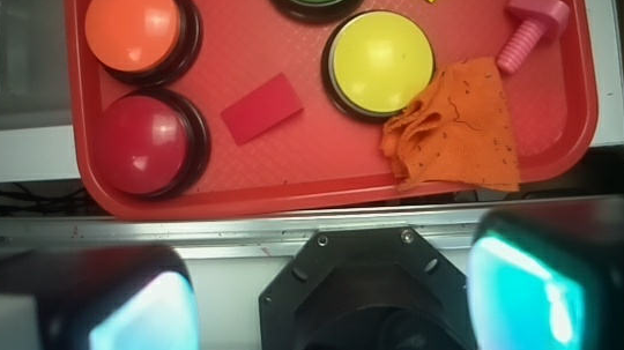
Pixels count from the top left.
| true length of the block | 0.061m |
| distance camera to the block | 0.294m |
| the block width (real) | 0.032m |
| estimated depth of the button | 0.263m |
